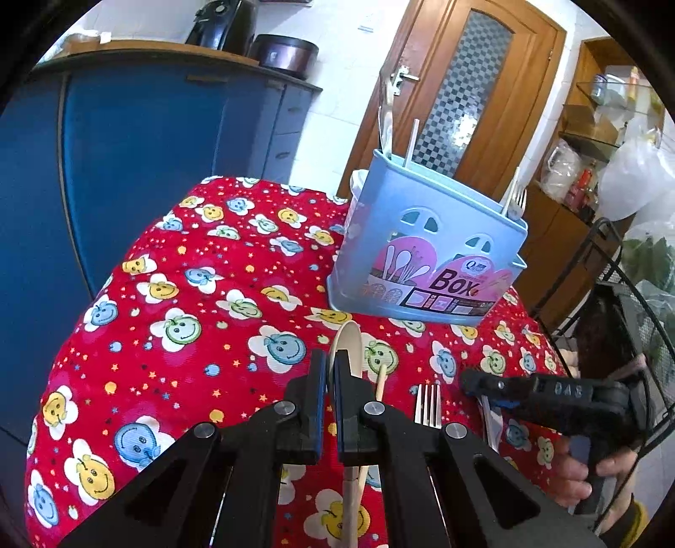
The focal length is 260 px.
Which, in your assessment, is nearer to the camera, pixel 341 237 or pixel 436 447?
pixel 436 447

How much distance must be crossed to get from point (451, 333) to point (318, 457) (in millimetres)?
214

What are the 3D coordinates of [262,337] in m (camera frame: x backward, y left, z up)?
(-0.176, 0.049, -0.034)

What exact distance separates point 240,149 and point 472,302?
2.751ft

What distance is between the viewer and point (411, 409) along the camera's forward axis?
0.174 m

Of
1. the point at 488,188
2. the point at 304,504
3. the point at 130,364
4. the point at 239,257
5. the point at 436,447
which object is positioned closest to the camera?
the point at 436,447

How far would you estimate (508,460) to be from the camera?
0.150 metres

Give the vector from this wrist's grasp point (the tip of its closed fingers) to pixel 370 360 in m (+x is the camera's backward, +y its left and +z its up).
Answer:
(-0.060, -0.029, -0.019)

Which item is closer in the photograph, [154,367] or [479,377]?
[154,367]

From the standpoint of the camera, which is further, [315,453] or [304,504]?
[304,504]

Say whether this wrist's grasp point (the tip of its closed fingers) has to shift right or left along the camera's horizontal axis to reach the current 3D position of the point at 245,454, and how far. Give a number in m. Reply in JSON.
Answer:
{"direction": "left", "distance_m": 0.023}

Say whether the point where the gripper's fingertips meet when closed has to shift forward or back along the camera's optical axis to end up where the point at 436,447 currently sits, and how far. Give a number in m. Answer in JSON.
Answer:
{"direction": "back", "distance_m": 0.066}

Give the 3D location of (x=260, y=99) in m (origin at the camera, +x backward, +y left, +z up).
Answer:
(-0.682, 0.240, 0.638)

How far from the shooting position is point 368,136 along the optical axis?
3.829 feet

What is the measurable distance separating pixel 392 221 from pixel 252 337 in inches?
5.06

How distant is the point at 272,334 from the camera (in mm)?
183

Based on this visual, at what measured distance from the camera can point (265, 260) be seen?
0.874 feet

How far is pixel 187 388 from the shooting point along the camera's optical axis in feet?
0.445

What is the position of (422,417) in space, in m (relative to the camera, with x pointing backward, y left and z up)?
(-0.169, -0.067, -0.095)

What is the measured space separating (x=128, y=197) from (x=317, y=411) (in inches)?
21.99

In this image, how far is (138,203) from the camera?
1.390 feet

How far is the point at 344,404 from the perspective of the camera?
0.084 m

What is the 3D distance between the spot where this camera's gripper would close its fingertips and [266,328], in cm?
7.5

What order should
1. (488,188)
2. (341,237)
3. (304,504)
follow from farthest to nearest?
(488,188) > (341,237) > (304,504)

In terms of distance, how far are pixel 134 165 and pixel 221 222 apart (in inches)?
12.11

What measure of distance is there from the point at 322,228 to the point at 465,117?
4.057ft

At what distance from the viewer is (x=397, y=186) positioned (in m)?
0.163
